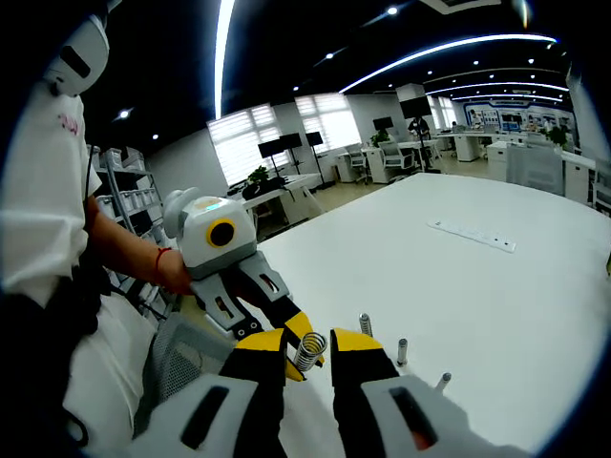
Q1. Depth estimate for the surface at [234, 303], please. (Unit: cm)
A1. 16.4 centimeters

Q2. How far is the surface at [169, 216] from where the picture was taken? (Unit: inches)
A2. 5.9 inches

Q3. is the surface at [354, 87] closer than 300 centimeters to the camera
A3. no

